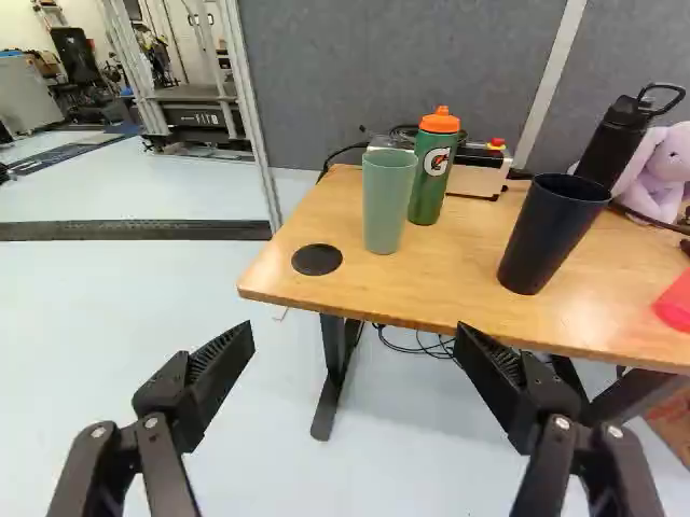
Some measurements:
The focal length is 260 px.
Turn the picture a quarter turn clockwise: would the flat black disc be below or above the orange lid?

above

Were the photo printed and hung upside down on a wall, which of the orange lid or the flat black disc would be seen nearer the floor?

the orange lid

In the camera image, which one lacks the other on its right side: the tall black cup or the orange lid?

the tall black cup

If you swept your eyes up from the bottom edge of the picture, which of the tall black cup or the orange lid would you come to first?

the tall black cup

